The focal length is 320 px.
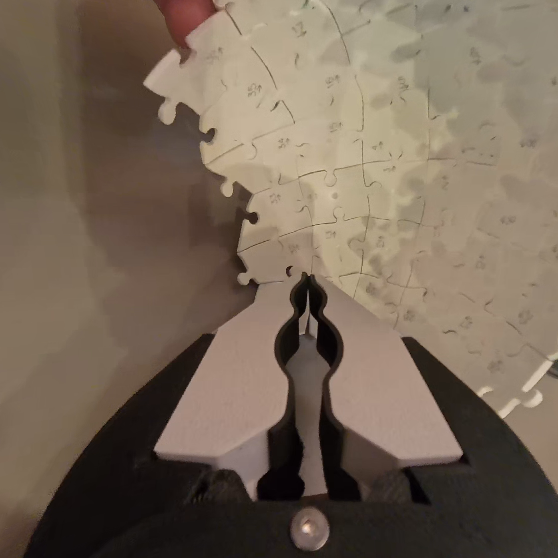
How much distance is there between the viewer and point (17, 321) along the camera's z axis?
0.427 ft

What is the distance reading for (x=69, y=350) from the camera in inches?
5.17

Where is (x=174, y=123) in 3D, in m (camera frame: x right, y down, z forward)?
(-0.047, -0.071, 0.163)

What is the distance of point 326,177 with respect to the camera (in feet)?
0.427

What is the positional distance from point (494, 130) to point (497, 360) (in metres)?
0.069

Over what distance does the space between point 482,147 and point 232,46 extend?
7.8 centimetres

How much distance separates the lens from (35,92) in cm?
15.2

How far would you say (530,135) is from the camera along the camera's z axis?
0.278ft

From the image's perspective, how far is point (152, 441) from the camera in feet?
0.217

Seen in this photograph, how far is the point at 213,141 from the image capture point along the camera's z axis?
118mm

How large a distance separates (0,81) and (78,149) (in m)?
0.037

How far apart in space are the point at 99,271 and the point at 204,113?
3.02 inches

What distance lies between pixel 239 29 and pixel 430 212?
0.082 metres

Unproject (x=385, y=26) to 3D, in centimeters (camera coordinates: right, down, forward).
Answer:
(3.0, -6.7, 9.2)

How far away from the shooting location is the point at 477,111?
0.094 m

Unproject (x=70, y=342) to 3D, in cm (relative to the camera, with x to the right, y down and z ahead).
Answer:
(-8.0, 2.6, 13.2)

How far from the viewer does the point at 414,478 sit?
0.055 m

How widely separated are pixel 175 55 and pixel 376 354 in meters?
0.098
